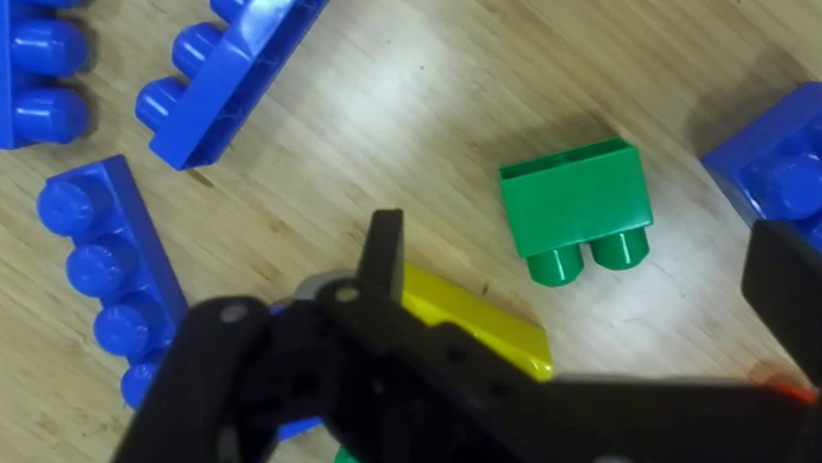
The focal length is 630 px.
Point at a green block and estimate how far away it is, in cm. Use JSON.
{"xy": [574, 191], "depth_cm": 28.9}
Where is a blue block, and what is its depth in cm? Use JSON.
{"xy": [812, 169], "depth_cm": 25.5}
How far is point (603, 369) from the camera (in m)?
0.34
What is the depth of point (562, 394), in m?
0.09
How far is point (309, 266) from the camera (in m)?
0.34
